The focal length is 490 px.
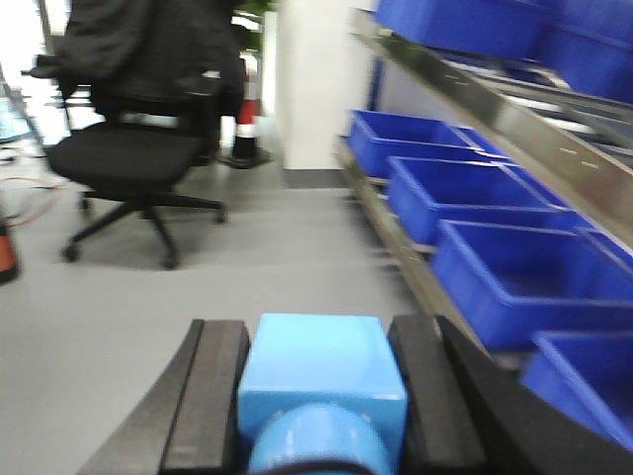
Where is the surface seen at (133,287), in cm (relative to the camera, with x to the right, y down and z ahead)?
(-63.8, 23.2, 177.2)

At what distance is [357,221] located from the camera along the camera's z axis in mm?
2257

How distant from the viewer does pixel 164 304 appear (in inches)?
67.27

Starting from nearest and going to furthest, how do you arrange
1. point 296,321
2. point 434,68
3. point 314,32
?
1. point 296,321
2. point 434,68
3. point 314,32

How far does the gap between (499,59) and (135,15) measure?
50.19 inches

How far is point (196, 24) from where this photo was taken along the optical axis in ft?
6.109

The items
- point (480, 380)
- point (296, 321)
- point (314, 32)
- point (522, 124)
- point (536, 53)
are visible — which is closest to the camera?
point (480, 380)

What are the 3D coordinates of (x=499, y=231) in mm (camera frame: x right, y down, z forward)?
(541, 25, 1421)

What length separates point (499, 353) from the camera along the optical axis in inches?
46.85

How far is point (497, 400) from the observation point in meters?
0.083

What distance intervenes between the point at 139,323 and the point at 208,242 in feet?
1.613

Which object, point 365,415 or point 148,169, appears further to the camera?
point 148,169

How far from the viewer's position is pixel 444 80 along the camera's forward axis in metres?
1.291

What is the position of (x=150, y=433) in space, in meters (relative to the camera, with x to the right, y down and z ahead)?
(-0.026, 0.034, 0.079)

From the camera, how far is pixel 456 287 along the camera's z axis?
129.5 centimetres

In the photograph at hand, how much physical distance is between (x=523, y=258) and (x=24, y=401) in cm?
147.7

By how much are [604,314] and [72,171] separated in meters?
1.631

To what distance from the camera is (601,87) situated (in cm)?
138.7

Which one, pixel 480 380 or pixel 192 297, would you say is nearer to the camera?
pixel 480 380

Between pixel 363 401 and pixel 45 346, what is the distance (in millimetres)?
1681

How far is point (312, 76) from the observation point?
2.201 m

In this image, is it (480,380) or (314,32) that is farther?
(314,32)

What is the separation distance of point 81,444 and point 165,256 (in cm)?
75.5
